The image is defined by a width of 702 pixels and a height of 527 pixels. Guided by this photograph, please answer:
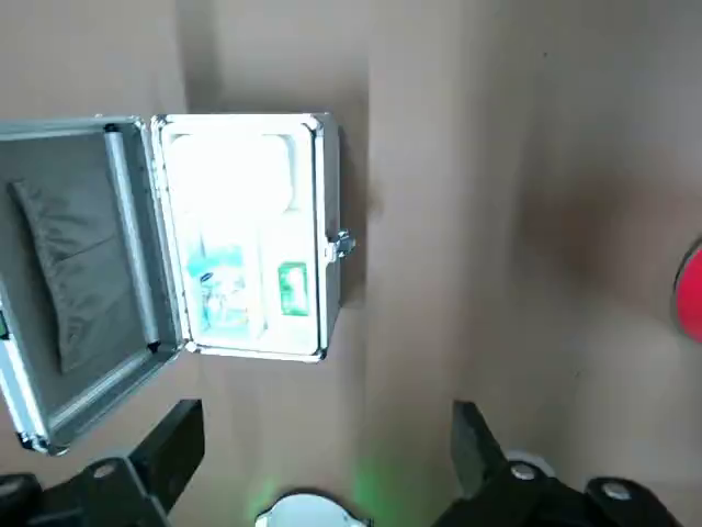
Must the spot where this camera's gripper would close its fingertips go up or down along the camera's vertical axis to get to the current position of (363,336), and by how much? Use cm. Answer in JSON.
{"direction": "down", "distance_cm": 4.0}

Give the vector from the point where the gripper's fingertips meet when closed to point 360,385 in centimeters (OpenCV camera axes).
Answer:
(1.9, 11.5, 45.2)

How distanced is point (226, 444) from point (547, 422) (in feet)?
1.61

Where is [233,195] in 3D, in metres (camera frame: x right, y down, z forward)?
(-0.115, -0.071, 0.408)

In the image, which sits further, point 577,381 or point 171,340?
point 577,381

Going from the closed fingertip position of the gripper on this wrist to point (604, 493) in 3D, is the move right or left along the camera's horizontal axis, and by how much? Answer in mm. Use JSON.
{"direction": "right", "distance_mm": 61}

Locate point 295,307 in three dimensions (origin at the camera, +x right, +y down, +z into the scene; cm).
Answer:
(-6.2, 4.2, 46.3)

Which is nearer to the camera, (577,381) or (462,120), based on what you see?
(462,120)

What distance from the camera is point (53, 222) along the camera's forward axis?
33.6 centimetres

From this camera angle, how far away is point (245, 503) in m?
0.73

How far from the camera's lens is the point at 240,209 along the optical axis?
1.355 feet

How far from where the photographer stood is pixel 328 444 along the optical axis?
25.80 inches

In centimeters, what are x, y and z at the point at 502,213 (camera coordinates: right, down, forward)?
(17.5, -6.6, 49.7)

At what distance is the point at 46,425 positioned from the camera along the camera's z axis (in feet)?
1.06

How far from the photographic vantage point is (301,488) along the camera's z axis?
0.70 m

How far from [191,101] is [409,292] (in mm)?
348

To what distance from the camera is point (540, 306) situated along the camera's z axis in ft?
1.75

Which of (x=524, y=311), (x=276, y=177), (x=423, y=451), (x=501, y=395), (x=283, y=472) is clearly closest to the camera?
(x=276, y=177)

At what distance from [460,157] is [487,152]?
30 millimetres

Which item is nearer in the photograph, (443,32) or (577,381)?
(443,32)

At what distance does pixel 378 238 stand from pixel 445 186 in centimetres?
10.1

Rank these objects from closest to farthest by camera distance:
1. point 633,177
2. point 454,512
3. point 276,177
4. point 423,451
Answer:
point 454,512
point 276,177
point 633,177
point 423,451

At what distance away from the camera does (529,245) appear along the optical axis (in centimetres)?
50.7

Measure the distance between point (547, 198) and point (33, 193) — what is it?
0.49 m

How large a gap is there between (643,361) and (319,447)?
47.0 centimetres

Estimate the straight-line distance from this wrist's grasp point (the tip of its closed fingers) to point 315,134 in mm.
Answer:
277

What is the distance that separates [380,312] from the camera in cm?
56.2
